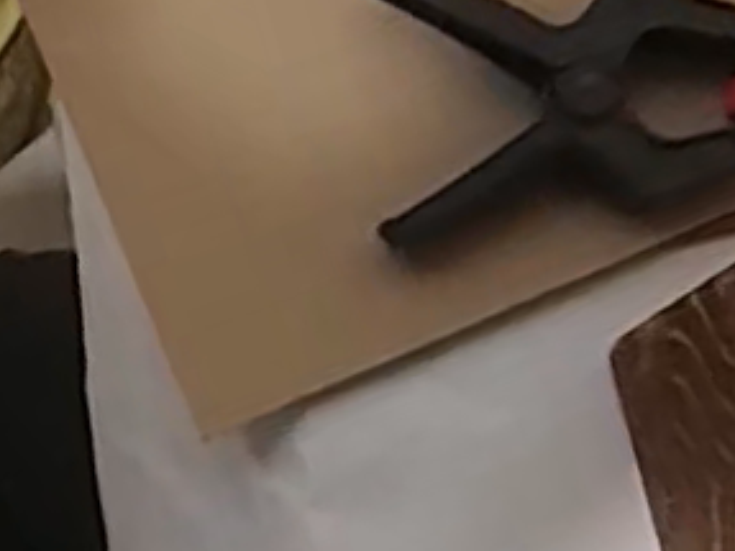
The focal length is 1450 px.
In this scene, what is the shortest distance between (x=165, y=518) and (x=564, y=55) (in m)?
0.168

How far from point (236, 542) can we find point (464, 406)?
72 mm

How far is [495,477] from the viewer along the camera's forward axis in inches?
15.02

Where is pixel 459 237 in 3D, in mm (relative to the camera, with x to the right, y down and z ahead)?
(23, -10, 377)

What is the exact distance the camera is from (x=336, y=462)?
0.375 metres

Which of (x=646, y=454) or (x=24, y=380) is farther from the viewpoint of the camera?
(x=24, y=380)

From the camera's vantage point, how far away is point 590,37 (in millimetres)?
377

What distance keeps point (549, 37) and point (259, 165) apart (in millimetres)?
81

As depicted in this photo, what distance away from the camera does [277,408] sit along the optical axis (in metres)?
0.371

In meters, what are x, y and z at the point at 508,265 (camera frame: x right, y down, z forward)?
(0.036, -0.003, 0.380)

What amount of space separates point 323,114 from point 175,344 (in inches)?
2.88

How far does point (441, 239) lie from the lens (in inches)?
14.79

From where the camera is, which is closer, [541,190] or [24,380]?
[541,190]

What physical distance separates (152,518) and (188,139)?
110 mm

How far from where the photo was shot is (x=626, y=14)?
37.8cm

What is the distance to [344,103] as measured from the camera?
0.386 meters

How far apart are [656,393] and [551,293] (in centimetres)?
4.8

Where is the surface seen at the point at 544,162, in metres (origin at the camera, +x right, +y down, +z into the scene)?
(0.044, -0.028, 0.369)

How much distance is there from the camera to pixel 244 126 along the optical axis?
1.265ft

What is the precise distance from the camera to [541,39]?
1.225 ft
